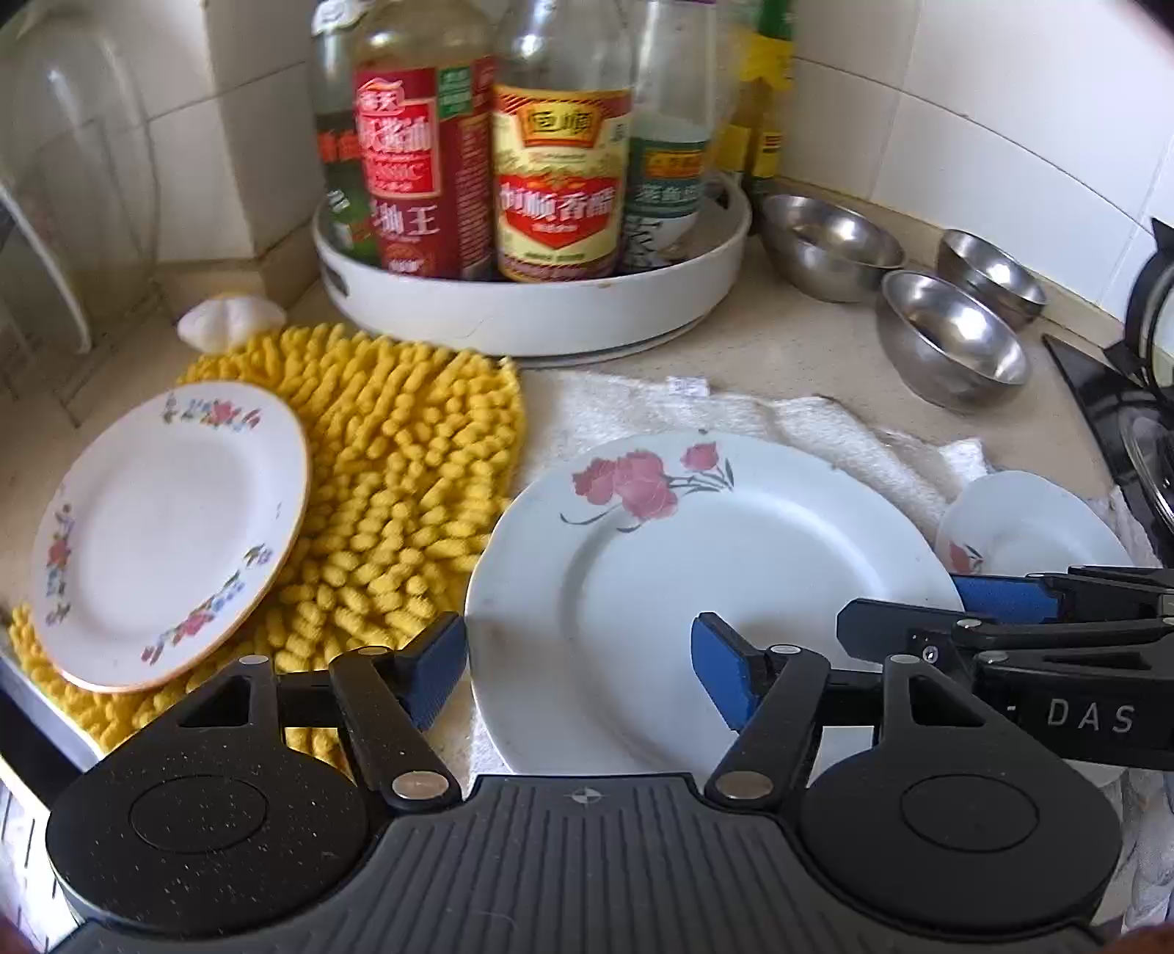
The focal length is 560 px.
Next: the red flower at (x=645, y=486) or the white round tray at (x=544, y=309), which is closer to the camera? The red flower.
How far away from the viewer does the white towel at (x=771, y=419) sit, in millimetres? 277 millimetres.
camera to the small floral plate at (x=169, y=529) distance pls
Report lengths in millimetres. 203 millimetres.
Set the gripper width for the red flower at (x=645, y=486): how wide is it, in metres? 0.018 metres.
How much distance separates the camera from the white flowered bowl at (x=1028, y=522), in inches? 9.0 inches.
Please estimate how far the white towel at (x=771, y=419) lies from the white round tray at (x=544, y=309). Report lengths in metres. 0.129 metres.
